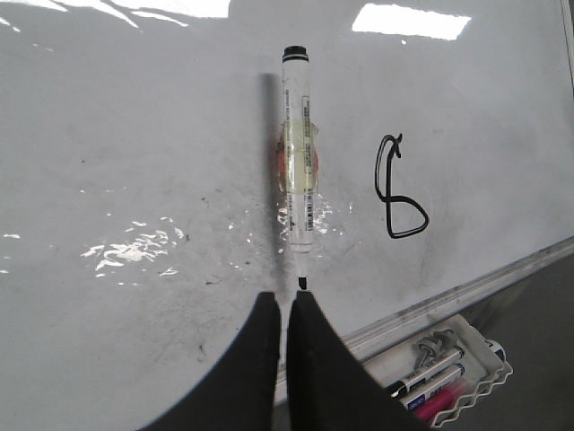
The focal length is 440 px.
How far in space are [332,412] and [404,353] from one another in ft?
1.65

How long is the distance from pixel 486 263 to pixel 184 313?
0.29 metres

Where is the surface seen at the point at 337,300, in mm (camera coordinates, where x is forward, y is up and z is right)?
(292, -68, 33)

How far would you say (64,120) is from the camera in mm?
198

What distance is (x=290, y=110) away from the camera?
0.835 feet

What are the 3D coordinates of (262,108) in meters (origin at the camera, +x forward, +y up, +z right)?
(0.264, 0.053, -0.015)

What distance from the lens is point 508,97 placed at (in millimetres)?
445

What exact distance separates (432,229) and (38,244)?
281 mm

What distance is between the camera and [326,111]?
0.30m

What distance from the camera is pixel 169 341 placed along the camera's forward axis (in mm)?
222

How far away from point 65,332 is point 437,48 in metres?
0.34

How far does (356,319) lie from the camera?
0.988 ft

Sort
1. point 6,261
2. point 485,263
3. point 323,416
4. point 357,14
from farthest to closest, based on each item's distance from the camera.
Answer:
point 485,263, point 357,14, point 6,261, point 323,416

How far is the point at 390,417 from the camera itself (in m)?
0.06

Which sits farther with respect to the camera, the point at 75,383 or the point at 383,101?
the point at 383,101

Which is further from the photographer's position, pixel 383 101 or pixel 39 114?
pixel 383 101

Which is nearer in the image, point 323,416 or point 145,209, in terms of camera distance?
point 323,416

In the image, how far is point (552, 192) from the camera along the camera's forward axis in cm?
49.4

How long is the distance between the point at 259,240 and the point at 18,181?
0.12m

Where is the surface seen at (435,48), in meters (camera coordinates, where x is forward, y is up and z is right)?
(0.375, 0.126, 0.124)

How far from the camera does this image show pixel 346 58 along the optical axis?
1.018ft

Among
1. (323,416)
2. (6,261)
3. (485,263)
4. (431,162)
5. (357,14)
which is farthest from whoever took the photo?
(485,263)

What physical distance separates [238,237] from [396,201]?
141 mm
